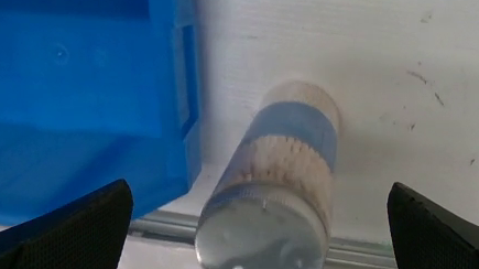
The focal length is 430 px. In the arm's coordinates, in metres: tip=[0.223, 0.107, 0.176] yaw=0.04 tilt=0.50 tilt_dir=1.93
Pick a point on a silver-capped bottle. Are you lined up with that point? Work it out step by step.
Silver-capped bottle: pixel (282, 154)
Spot straight below the gripper: (308, 72)
Offset right in the picture ~ 0.000 m
Offset up in the picture ~ -0.012 m
Picture right, in the arm's axes = (cos(yaw), sin(yaw)) = (cos(0.04), sin(0.04)) = (0.999, 0.040)
Picture up, in the arm's axes = (-sin(yaw), cos(yaw)) = (-0.040, 0.999)
Move = offset right * picture right + offset up * picture up = 0.000 * (0.999, 0.040) + (-0.012) * (-0.040, 0.999) = (0.000, -0.012) m
New position = tip + move = (0.223, 0.107) + (0.000, -0.012) = (0.223, 0.095) m
Length of the move = sqrt(0.000**2 + (-0.012)**2) = 0.012 m
Lined up (within 0.02 m)? 0.012 < 0.02, so yes
